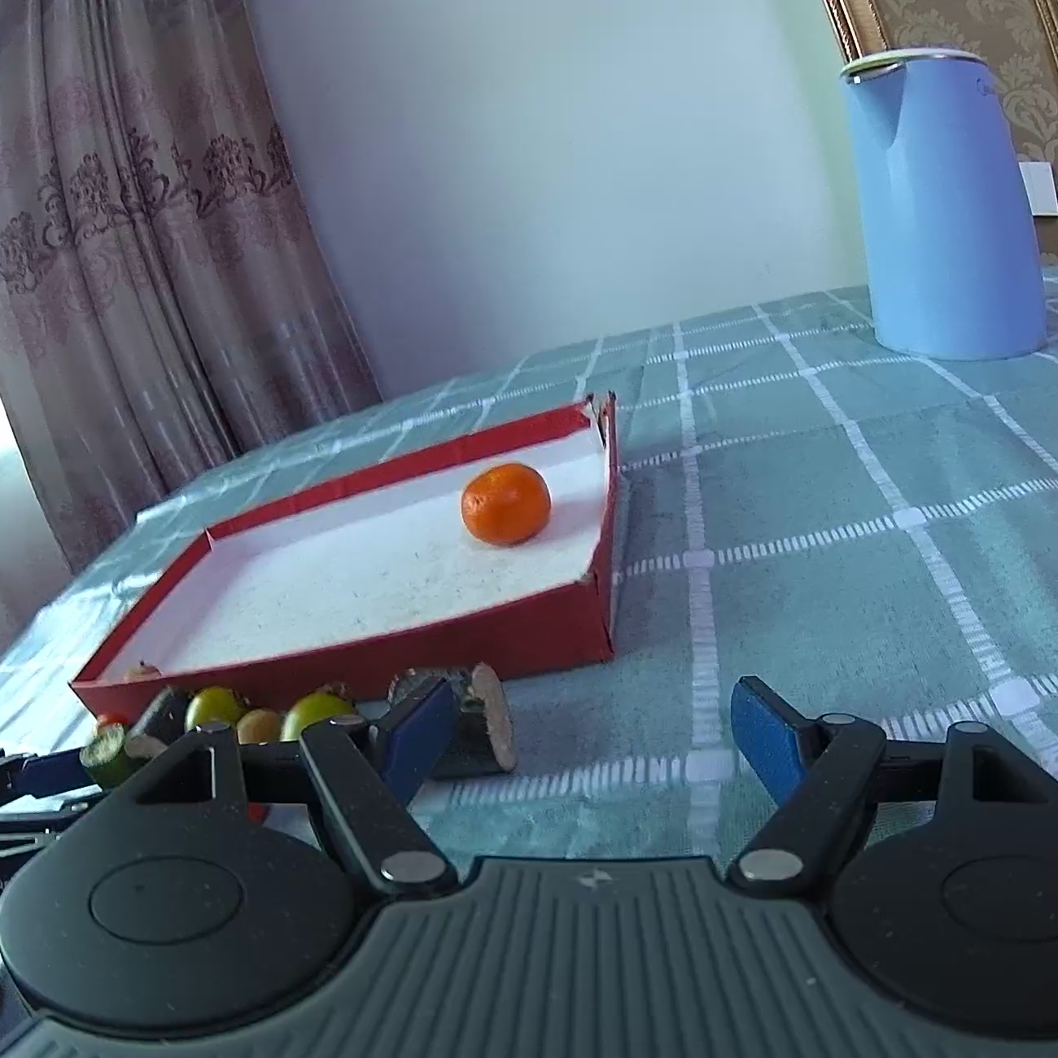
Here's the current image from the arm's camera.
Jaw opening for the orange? ~44 millimeters
